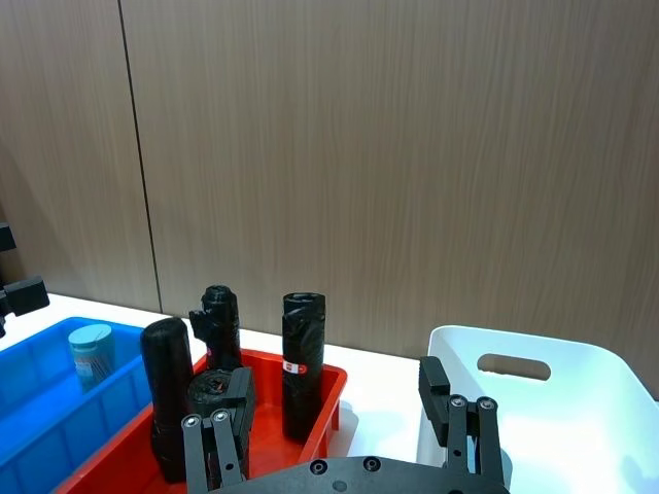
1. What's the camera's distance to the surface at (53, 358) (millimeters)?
548
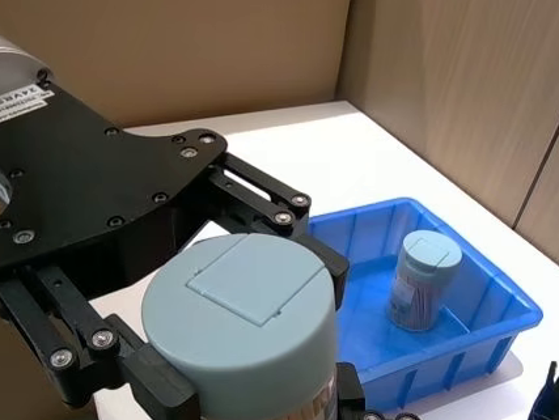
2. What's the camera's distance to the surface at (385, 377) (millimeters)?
351
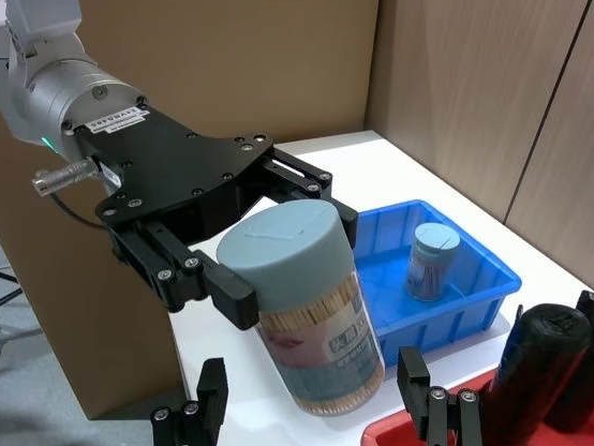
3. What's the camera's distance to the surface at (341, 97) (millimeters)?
846
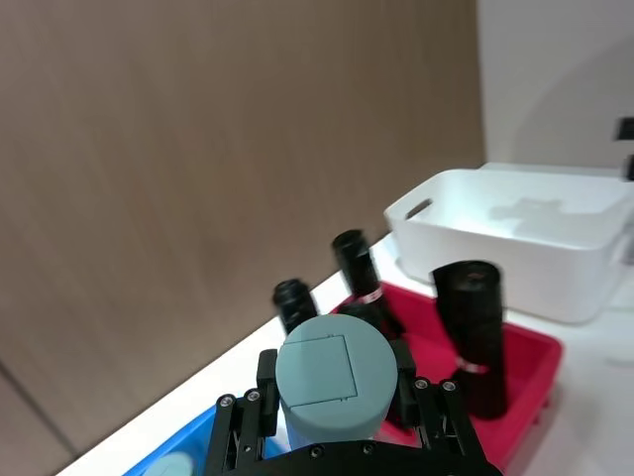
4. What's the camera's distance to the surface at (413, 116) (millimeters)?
770
